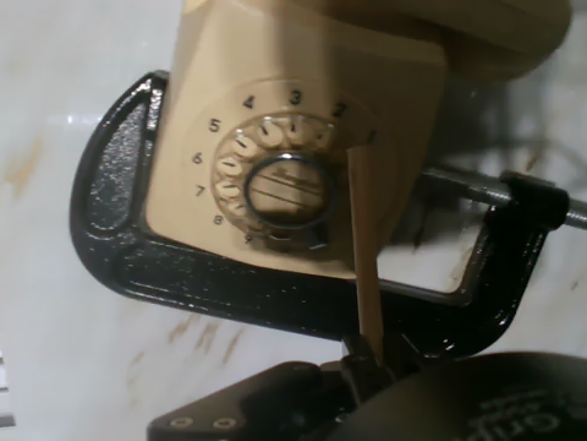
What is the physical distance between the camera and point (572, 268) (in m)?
0.40

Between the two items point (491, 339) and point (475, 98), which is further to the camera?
point (491, 339)

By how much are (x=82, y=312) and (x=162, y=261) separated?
0.07 m

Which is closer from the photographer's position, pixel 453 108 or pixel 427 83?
pixel 427 83

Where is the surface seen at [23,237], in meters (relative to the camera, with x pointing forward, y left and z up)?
(0.335, 0.165, -0.010)

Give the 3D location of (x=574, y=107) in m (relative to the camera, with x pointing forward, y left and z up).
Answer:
(0.362, -0.180, 0.073)

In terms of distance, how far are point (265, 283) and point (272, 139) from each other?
13.6 cm

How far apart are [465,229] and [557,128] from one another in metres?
0.09

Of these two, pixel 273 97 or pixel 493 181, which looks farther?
pixel 493 181

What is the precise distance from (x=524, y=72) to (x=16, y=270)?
308mm

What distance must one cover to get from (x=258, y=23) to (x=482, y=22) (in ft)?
0.31

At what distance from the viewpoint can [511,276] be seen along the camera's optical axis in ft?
1.24

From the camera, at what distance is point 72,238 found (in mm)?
328

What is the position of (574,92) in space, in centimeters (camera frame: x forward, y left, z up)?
(35.9, -17.9, 8.1)

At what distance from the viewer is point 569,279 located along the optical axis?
39.7 centimetres

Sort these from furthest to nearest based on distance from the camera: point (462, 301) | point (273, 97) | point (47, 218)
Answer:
point (462, 301) > point (47, 218) > point (273, 97)

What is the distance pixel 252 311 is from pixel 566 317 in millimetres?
228

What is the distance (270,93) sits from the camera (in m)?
0.24

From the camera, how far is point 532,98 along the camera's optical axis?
35.7 centimetres

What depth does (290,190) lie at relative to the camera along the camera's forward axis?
251mm

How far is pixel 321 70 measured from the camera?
234 millimetres

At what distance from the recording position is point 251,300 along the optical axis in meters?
0.36

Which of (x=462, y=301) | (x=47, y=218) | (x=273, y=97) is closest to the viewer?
(x=273, y=97)
